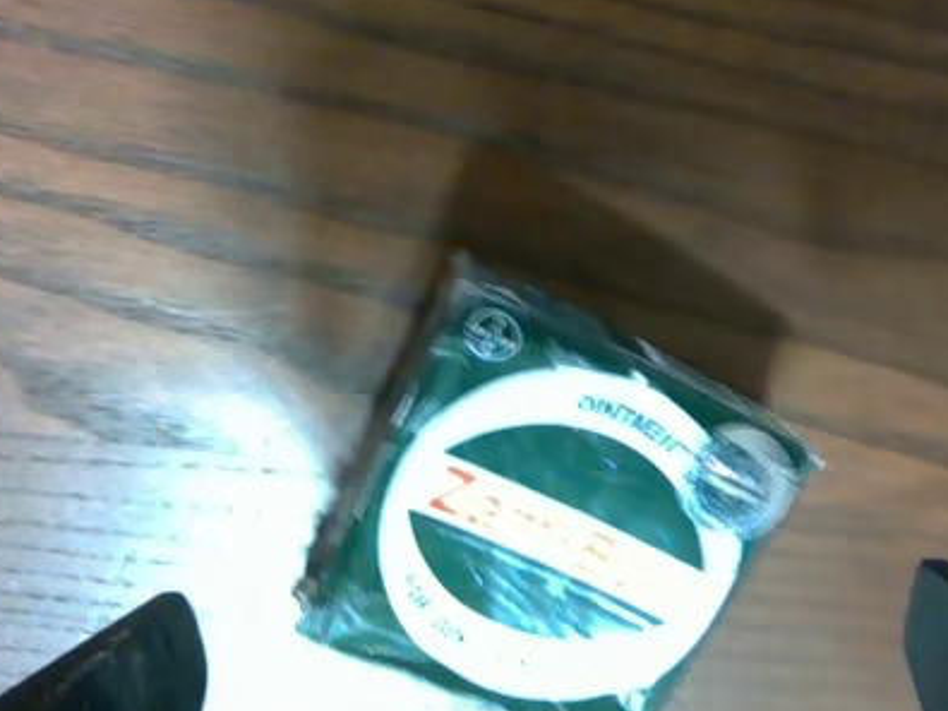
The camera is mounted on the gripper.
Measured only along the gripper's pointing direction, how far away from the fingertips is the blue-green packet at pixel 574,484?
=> about 27 millimetres
